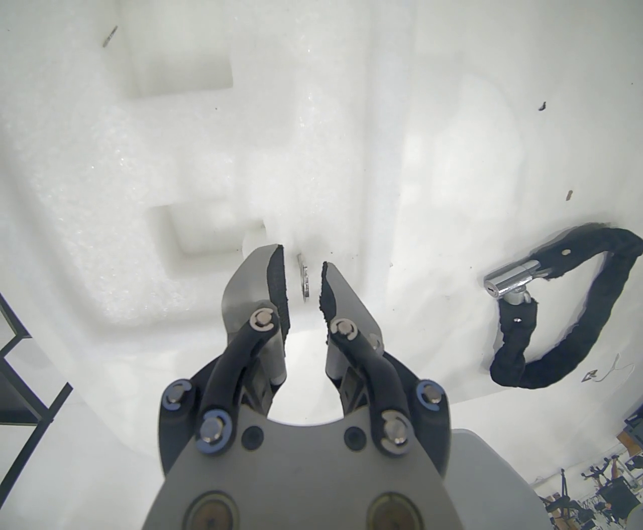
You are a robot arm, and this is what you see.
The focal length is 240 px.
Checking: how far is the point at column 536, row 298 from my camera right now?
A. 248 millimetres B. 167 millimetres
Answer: A. 248 millimetres
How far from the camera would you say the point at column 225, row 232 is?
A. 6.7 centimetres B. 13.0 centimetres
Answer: B. 13.0 centimetres
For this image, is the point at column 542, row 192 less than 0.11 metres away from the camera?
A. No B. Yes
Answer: A. No
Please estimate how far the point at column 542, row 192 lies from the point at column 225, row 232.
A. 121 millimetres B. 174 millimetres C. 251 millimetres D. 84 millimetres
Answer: C. 251 millimetres
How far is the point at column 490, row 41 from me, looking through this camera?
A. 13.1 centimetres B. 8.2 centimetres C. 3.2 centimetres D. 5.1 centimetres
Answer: A. 13.1 centimetres
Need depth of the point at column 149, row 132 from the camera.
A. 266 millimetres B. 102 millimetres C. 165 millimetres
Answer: B. 102 millimetres
